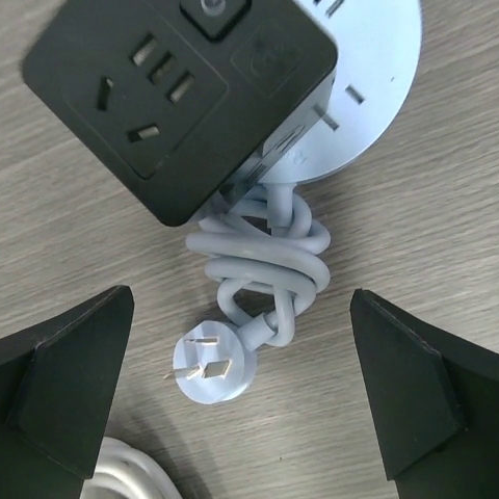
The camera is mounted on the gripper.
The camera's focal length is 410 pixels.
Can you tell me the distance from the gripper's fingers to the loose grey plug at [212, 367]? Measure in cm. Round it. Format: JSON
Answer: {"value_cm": 4}
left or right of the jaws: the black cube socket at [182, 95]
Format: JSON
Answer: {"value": "left"}
